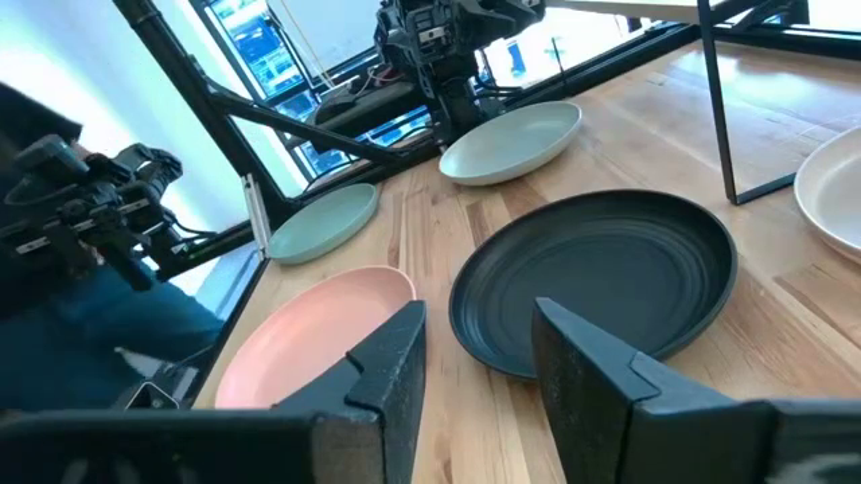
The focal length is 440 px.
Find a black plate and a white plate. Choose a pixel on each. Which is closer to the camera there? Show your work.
Black plate: pixel (623, 253), depth ≈ 33.8 cm
White plate: pixel (506, 148), depth ≈ 61.8 cm
Depths: 33.8 < 61.8
Answer: black plate
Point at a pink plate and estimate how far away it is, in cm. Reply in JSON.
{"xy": [306, 336], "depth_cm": 44.9}
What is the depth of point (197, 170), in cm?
330.6
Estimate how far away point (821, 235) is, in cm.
26.6
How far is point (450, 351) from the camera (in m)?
0.34
